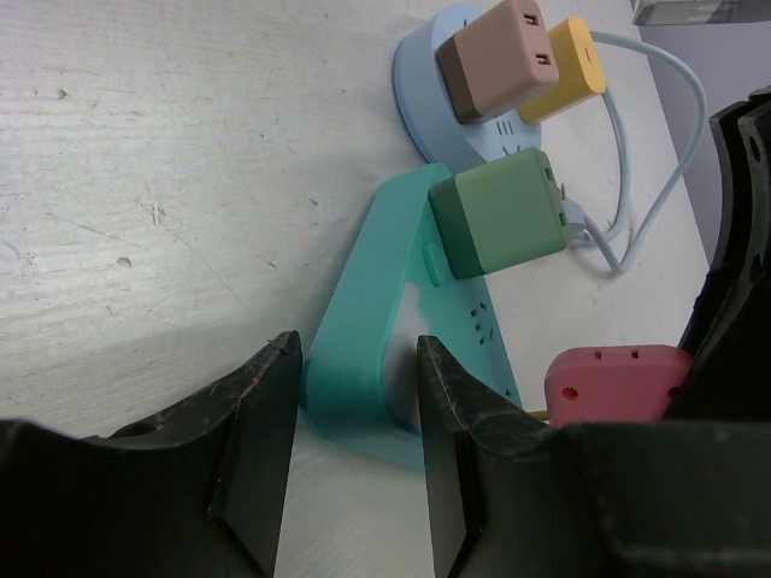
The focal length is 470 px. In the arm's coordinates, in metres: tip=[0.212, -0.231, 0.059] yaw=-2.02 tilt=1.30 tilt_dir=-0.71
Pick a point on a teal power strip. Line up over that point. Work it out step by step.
Teal power strip: at (363, 313)
Spot straight below the gripper: (359, 346)
Offset right in the picture ≈ 0.000 m
Offset up in the picture ≈ 0.010 m
Picture right, in the arm's axes = (cos(yaw), sin(yaw)) = (cos(-2.02), sin(-2.02)) = (-0.434, -0.901)
Picture up, in the arm's axes = (-sin(yaw), cos(yaw)) = (0.901, -0.434)
Move = offset right * picture right + offset up * picture up = 0.000 * (-0.434, -0.901) + 0.010 * (0.901, -0.434) = (0.009, -0.004) m
Goal = tip + move = (0.212, -0.231) + (0.009, -0.004) = (0.221, -0.235) m
Length of the move = sqrt(0.009^2 + (-0.004)^2) = 0.010 m
Lined up already (within 0.02 m)? 0.010 < 0.02, so yes
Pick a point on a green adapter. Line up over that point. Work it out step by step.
Green adapter: at (500, 217)
Spot straight below the gripper: (359, 346)
Offset right in the picture ≈ 0.047 m
Offset up in the picture ≈ 0.052 m
Picture right, in the arm's axes = (cos(yaw), sin(yaw)) = (cos(-2.02), sin(-2.02)) = (-0.434, -0.901)
Picture up, in the arm's axes = (-sin(yaw), cos(yaw)) = (0.901, -0.434)
Move = offset right * picture right + offset up * picture up = 0.047 * (-0.434, -0.901) + 0.052 * (0.901, -0.434) = (0.026, -0.065) m
Goal = tip + move = (0.212, -0.231) + (0.026, -0.065) = (0.238, -0.296) m
Length of the move = sqrt(0.026^2 + (-0.065)^2) = 0.070 m
Lined up already (within 0.02 m)? 0.070 >= 0.02, so no
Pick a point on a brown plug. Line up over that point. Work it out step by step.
Brown plug: at (500, 54)
Spot straight below the gripper: (359, 346)
Offset right in the picture ≈ 0.057 m
Offset up in the picture ≈ 0.135 m
Picture right, in the arm's axes = (cos(yaw), sin(yaw)) = (cos(-2.02), sin(-2.02)) = (-0.434, -0.901)
Picture up, in the arm's axes = (-sin(yaw), cos(yaw)) = (0.901, -0.434)
Move = offset right * picture right + offset up * picture up = 0.057 * (-0.434, -0.901) + 0.135 * (0.901, -0.434) = (0.097, -0.110) m
Goal = tip + move = (0.212, -0.231) + (0.097, -0.110) = (0.309, -0.341) m
Length of the move = sqrt(0.097^2 + (-0.110)^2) = 0.147 m
Lined up already (within 0.02 m)? 0.147 >= 0.02, so no
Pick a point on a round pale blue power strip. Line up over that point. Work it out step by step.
Round pale blue power strip: at (422, 86)
Spot straight below the gripper: (359, 346)
Offset right in the picture ≈ 0.051 m
Offset up in the picture ≈ 0.142 m
Picture right, in the arm's axes = (cos(yaw), sin(yaw)) = (cos(-2.02), sin(-2.02)) = (-0.434, -0.901)
Picture up, in the arm's axes = (-sin(yaw), cos(yaw)) = (0.901, -0.434)
Move = offset right * picture right + offset up * picture up = 0.051 * (-0.434, -0.901) + 0.142 * (0.901, -0.434) = (0.106, -0.108) m
Goal = tip + move = (0.212, -0.231) + (0.106, -0.108) = (0.318, -0.339) m
Length of the move = sqrt(0.106^2 + (-0.108)^2) = 0.151 m
Lined up already (within 0.02 m)? 0.151 >= 0.02, so no
